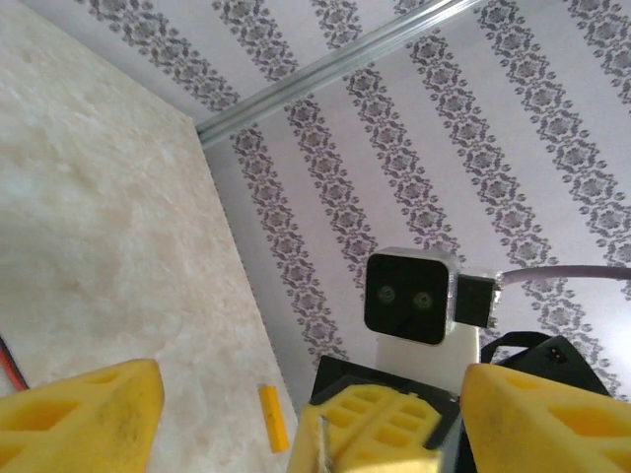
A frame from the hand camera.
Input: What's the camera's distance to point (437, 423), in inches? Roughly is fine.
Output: 5 inches
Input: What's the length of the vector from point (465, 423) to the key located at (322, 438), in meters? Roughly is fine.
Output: 0.05 meters
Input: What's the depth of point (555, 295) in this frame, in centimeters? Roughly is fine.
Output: 65 centimeters
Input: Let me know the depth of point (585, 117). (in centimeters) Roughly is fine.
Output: 66 centimeters
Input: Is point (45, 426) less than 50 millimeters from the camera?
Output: Nope
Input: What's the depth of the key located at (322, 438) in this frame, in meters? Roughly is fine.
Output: 0.12 meters
